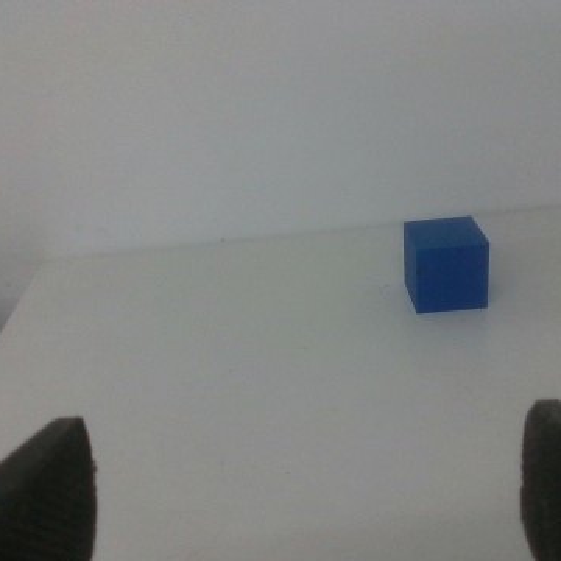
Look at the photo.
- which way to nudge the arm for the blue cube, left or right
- Right
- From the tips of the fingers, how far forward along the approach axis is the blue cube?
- 35.6 cm
